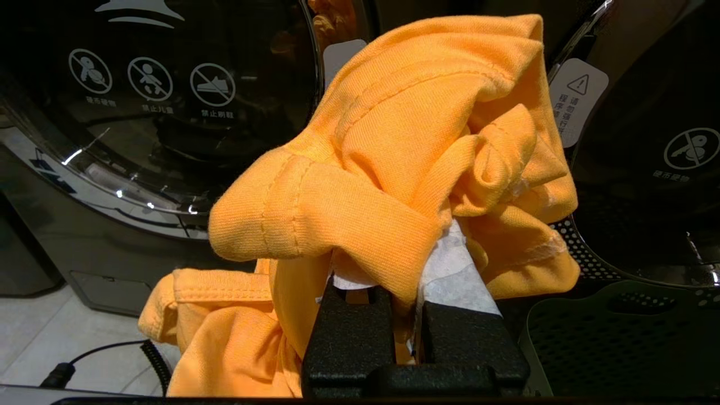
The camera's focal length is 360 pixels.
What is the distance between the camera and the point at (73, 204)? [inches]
It's roughly 22.7 inches from the lens.
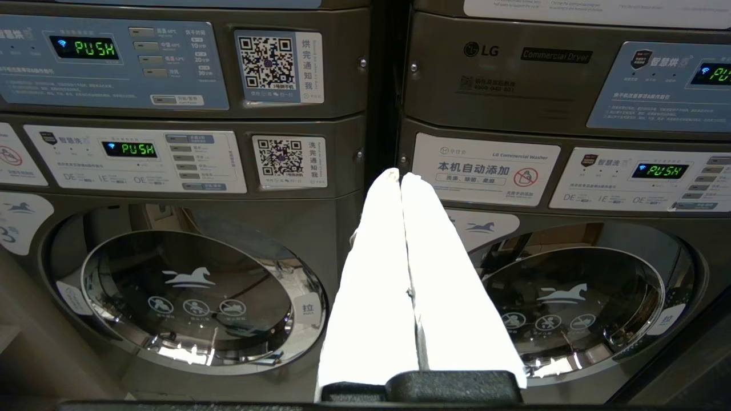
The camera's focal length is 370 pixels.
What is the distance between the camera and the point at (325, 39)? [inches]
It's roughly 16.9 inches from the lens.
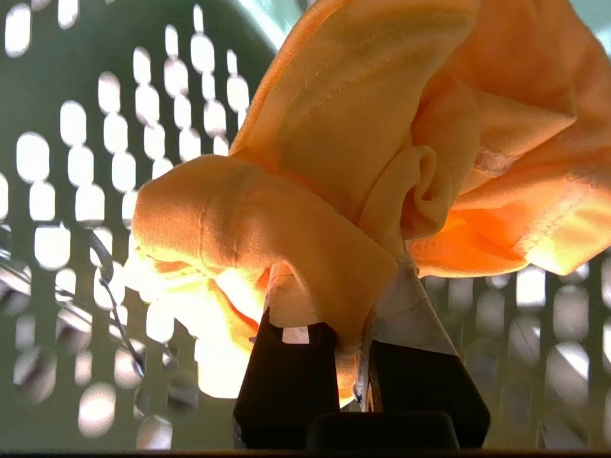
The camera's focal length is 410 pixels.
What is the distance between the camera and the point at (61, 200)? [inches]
It's roughly 9.6 inches from the lens.
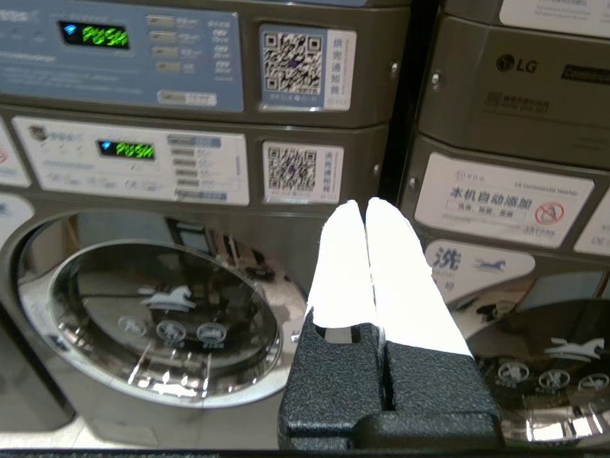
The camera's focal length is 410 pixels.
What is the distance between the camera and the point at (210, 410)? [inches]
It's roughly 38.5 inches from the lens.
